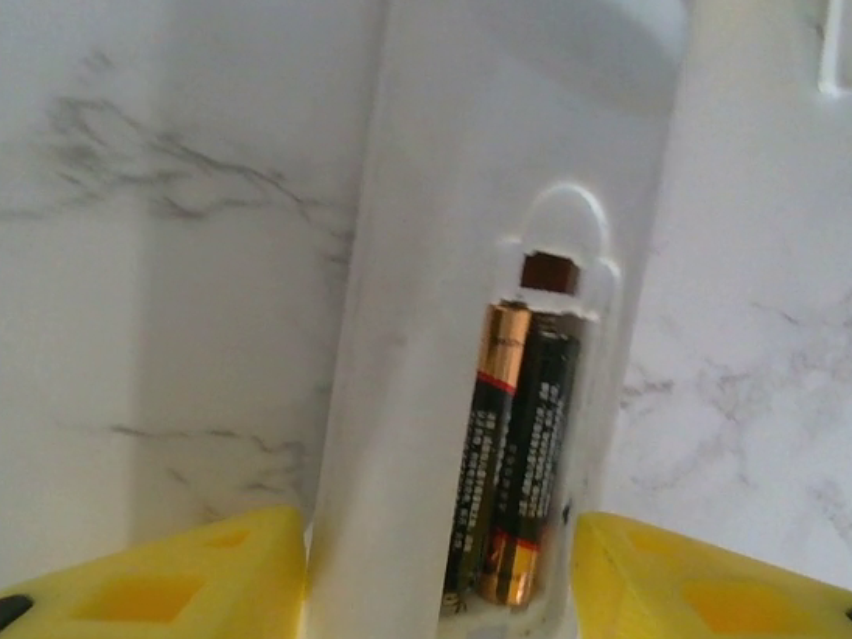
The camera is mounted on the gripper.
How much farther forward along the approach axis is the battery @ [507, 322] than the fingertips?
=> Roughly 0.6 in.
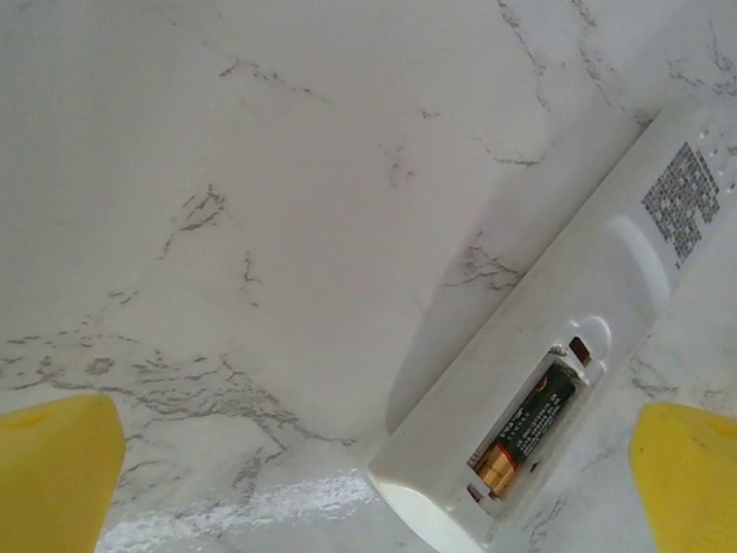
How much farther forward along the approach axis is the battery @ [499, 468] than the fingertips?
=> Roughly 1.4 in.
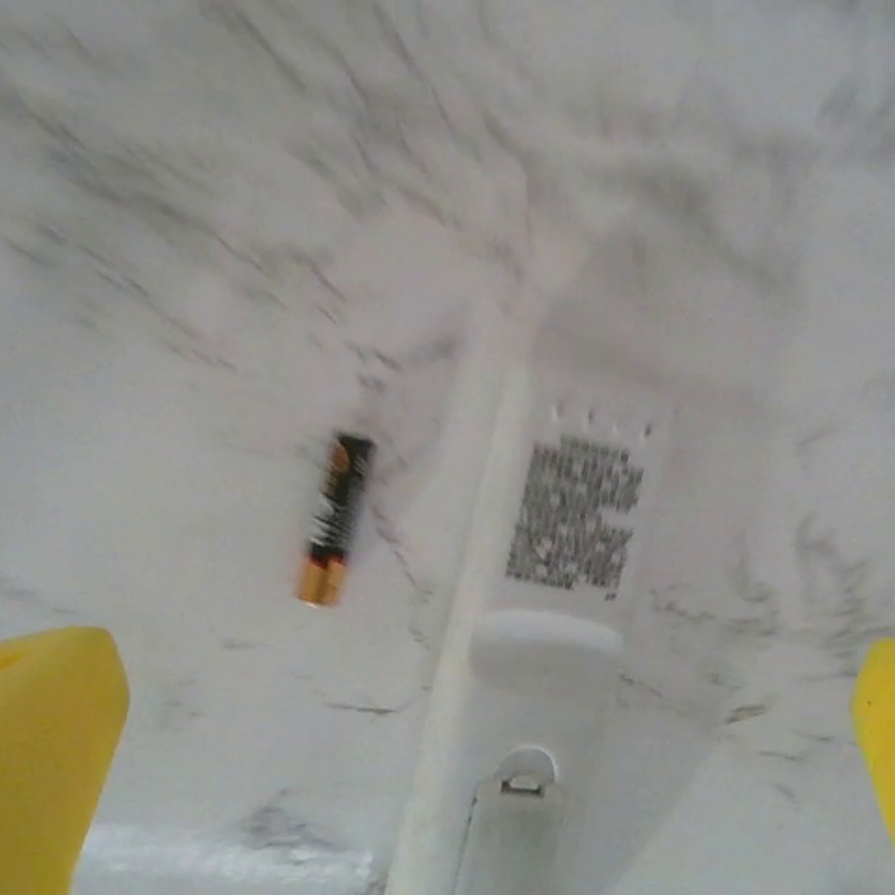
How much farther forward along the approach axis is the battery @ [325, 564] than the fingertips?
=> Roughly 3.0 in.
